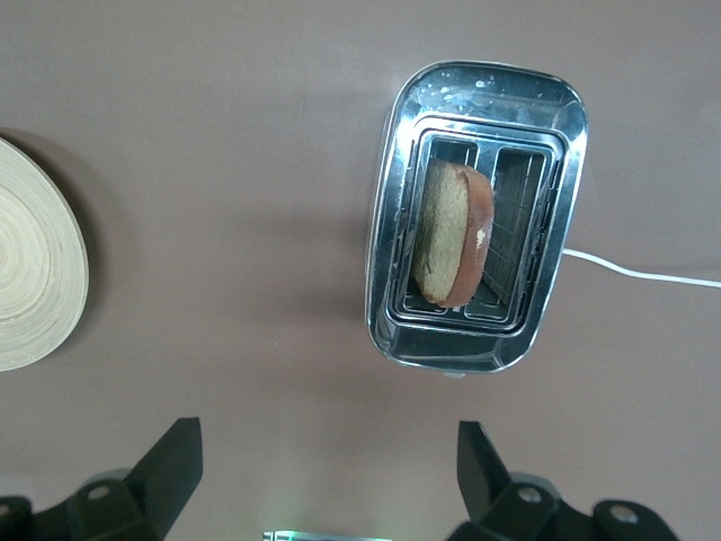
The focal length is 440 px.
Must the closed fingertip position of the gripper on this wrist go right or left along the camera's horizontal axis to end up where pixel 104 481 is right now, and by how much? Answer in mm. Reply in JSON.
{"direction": "left", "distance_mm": 61}

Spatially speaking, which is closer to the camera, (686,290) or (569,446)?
(686,290)

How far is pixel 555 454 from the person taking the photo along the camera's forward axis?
2.016 feet

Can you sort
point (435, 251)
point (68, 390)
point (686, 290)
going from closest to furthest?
1. point (435, 251)
2. point (686, 290)
3. point (68, 390)

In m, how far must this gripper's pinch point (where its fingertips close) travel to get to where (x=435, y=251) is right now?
0.21

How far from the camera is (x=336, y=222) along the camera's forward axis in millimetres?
528

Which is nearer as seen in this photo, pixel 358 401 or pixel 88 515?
pixel 88 515

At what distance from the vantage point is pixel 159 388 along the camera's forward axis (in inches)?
23.22

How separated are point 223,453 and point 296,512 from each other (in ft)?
0.47

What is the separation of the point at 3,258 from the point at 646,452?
2.926 feet

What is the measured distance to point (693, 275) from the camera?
1.785 feet

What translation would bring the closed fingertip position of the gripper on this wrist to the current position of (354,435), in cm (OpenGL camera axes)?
(-0.2, -16.8, -44.4)

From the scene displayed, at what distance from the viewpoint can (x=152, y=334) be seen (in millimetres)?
569

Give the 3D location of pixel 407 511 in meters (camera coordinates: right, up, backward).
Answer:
(0.065, -0.354, -0.641)

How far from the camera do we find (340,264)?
54.2 centimetres

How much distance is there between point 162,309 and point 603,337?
57.4 cm

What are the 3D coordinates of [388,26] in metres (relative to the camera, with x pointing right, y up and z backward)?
(0.027, 0.267, -0.471)

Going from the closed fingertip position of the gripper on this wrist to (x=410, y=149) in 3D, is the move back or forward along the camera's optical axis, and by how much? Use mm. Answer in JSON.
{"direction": "forward", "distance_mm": 167}

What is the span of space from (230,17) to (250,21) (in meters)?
0.02

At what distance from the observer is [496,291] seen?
0.41 m

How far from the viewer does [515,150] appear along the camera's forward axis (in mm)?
332

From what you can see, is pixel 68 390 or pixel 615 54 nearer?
pixel 615 54

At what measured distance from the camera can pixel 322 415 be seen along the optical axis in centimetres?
59.9

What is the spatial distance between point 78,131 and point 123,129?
0.176ft

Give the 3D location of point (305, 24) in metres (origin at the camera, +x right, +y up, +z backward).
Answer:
(-0.063, 0.270, -0.471)

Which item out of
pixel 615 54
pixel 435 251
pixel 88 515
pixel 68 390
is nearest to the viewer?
pixel 88 515

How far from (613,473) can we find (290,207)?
589 millimetres
